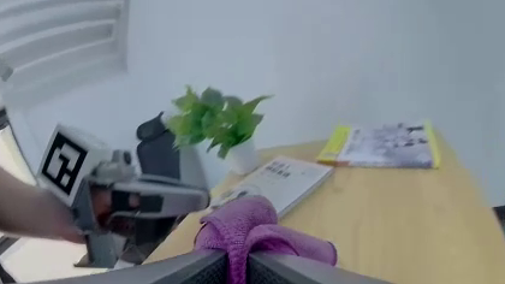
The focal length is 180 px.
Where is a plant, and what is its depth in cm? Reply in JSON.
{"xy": [215, 118], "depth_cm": 48.3}
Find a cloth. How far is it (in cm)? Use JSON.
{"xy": [242, 226], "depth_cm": 10.8}
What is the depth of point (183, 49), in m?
0.998
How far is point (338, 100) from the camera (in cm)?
74.4
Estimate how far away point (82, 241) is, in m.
0.163
